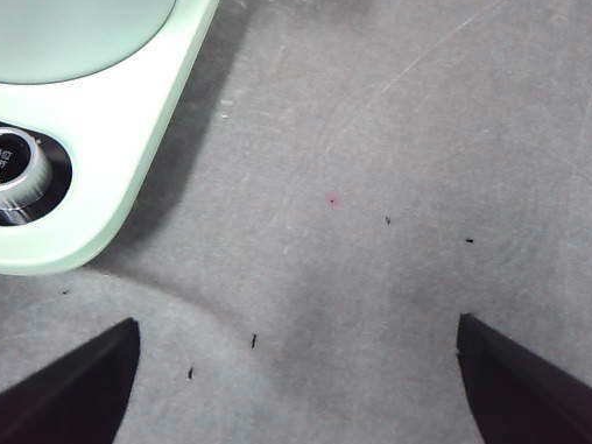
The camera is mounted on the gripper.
At which pixel can you see the bare grey counter, and how far away, in centimeters?
<441, 162>, 35.1 centimetres
Estimate the camera's range to the chrome dial.
23.2 centimetres
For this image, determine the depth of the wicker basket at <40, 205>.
No wicker basket in view, so I can't say.
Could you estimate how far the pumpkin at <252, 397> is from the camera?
I can't find the pumpkin in this picture.
What is the distance between the camera and point <373, 138>?
35.2 centimetres
What's the camera's distance to point <416, 206>?
33.6 centimetres
